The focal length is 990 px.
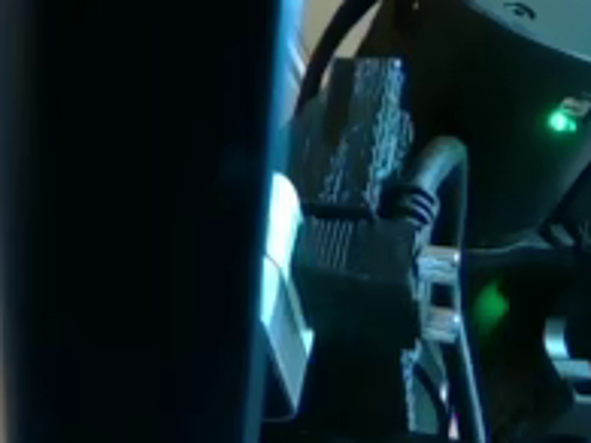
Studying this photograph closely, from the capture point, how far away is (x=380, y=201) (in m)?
0.20

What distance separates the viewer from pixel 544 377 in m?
0.26

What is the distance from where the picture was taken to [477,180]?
22.5 cm

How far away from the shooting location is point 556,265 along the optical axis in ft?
0.84

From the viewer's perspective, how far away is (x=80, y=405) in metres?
0.05

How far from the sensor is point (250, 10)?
47mm

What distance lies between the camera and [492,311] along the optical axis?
26.5cm

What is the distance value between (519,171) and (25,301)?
0.19 meters

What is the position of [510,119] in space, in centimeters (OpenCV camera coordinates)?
(4.3, -2.1, 21.2)

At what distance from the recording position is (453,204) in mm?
213

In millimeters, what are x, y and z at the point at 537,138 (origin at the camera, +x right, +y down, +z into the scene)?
(50, -18, 217)

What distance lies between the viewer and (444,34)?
0.669 feet

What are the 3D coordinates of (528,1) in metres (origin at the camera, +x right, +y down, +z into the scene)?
(0.047, -0.045, 0.211)
